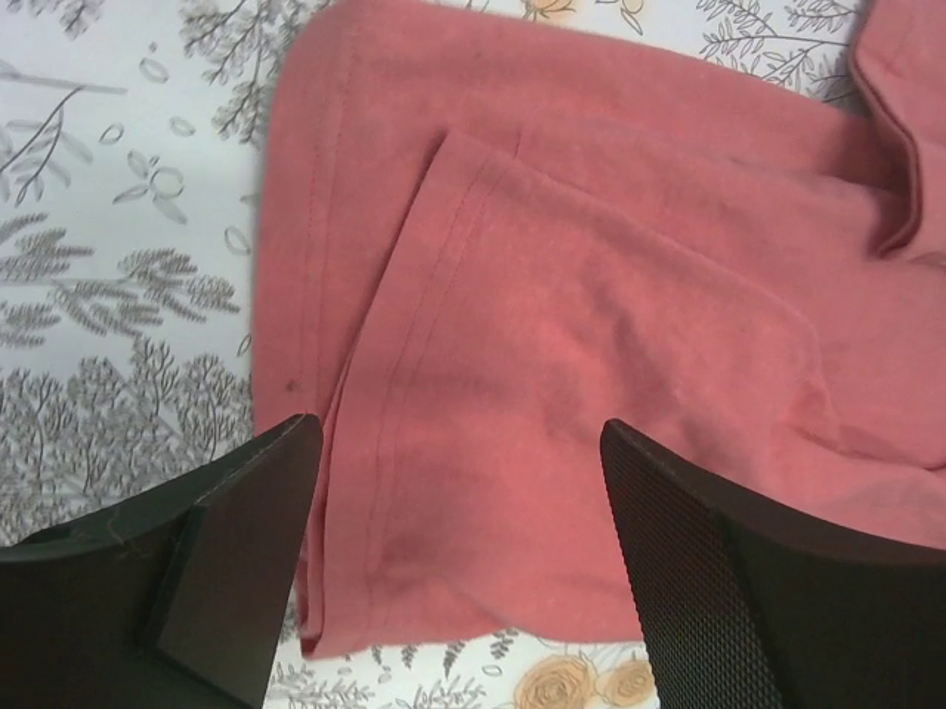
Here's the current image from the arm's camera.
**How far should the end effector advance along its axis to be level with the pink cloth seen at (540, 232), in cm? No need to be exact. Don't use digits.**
Seven centimetres

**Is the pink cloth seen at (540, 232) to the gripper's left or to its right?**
Right

